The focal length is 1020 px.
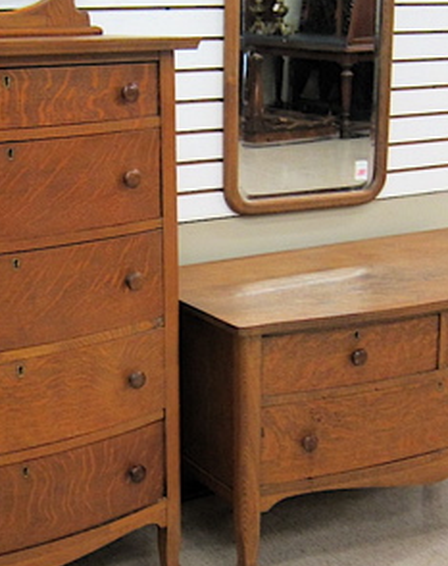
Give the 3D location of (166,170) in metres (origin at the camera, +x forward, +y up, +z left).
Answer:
(2.62, 0.29, 0.15)

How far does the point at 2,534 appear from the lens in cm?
254

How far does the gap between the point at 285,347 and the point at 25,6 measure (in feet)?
3.91

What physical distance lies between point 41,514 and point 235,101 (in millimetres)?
1438

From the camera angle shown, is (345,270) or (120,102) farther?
(345,270)

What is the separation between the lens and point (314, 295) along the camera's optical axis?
9.83ft

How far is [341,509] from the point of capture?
3.45 metres

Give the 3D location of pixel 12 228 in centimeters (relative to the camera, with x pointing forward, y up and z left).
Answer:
(238, 13, 50)

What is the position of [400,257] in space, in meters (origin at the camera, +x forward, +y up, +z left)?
(3.45, 0.09, -0.58)

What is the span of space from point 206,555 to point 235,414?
57 cm

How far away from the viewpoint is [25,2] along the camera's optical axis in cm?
283

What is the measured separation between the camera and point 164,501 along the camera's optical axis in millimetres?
2843

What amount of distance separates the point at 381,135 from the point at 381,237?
371mm

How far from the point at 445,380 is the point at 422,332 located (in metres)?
0.19

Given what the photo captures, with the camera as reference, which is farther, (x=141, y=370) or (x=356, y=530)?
(x=356, y=530)

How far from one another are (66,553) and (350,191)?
1643 millimetres

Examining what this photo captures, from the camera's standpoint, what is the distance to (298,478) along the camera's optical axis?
293cm

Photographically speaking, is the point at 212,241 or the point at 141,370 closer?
the point at 141,370

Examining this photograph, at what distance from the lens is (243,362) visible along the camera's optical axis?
2.76m

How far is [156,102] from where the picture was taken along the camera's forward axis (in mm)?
2563

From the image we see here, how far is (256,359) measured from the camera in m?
2.77
